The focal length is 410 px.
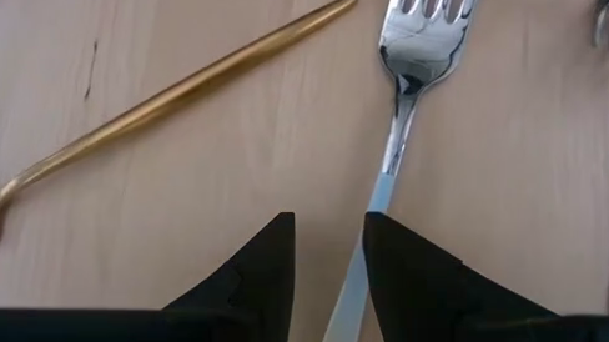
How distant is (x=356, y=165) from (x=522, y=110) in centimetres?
5.2

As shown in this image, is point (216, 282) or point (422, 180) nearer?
point (216, 282)

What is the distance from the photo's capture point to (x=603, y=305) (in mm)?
113

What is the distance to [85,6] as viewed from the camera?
0.138 meters

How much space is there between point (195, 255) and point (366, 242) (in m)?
0.053

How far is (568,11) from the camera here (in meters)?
0.126

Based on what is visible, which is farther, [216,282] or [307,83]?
[307,83]

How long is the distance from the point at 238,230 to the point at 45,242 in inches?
2.49

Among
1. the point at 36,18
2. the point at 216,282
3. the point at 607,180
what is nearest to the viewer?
the point at 216,282

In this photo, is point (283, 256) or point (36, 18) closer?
point (283, 256)

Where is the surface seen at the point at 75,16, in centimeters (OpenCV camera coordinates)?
(-8.1, -5.5, 13.7)

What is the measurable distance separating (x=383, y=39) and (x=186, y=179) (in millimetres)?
77

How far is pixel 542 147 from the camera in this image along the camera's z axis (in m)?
0.120

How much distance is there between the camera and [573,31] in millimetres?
125

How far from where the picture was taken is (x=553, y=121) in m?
0.121

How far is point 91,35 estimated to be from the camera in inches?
5.35

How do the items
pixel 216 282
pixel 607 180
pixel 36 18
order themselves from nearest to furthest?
pixel 216 282, pixel 607 180, pixel 36 18

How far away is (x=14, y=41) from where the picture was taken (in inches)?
5.42

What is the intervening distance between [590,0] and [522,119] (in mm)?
45

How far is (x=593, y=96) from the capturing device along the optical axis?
0.397 feet

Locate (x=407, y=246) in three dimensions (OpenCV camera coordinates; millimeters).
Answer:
(21, 15, 84)

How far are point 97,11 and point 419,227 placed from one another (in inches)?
5.12

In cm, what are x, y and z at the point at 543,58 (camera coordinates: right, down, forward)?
(7.3, -3.5, 12.4)
